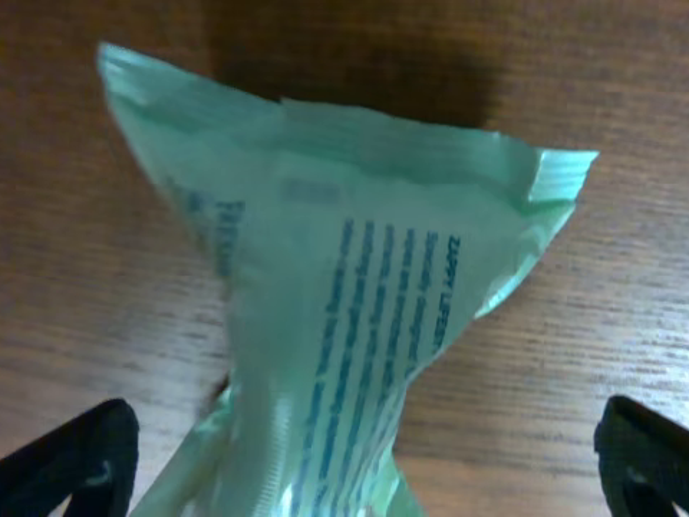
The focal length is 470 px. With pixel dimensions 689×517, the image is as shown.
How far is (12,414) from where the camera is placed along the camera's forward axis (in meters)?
0.144

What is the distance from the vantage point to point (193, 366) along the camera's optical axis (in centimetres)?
12.7

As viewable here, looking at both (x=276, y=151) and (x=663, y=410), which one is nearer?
(x=276, y=151)

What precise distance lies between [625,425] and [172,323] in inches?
4.12

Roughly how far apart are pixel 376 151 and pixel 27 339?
108 millimetres

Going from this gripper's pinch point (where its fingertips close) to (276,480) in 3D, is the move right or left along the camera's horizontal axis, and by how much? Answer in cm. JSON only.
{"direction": "left", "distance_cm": 1.9}

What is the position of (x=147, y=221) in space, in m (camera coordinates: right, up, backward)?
(-0.045, 0.008, -0.111)

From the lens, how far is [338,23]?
0.290 feet

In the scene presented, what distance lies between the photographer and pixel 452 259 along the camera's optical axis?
80 mm

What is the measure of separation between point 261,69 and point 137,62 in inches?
0.92

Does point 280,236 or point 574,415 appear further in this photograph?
point 574,415

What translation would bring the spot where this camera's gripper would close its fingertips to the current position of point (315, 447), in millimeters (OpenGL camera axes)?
(-12, 2, 15)

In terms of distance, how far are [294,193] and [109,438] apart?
0.057 metres

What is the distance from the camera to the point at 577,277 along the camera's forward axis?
0.101m

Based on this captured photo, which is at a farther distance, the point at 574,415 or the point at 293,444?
the point at 574,415

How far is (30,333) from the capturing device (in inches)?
5.12

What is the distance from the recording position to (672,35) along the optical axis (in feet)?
0.263

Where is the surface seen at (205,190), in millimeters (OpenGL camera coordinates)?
(-24, 12, -85)

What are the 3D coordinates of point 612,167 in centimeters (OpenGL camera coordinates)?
(5.5, 1.9, -9.1)

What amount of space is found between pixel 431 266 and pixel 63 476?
6.8cm

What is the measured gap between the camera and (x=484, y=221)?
0.274ft

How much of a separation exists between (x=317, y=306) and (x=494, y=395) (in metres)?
0.065

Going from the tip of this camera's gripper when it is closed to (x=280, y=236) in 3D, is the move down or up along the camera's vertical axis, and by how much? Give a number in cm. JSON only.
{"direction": "up", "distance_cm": 3.8}

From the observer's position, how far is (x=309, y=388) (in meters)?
0.079

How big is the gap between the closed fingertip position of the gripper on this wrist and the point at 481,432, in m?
0.043
